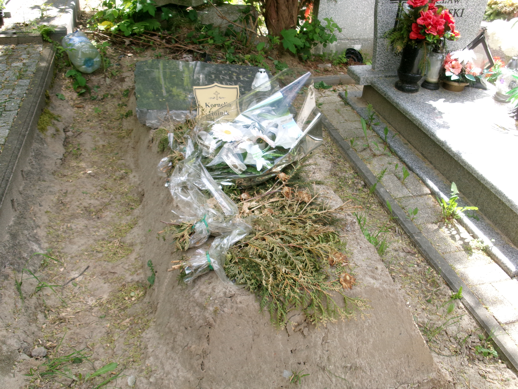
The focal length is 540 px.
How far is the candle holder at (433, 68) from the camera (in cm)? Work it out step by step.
Edges: (441, 40), (431, 90)
Real span: about 27.5 cm
Span in the image = sqrt((441 - 431)^2 + (90 - 40)^2) = 51 px
Depth = focal length * real span / span in the image = 540 * 27.5 / 51 = 291.2 cm
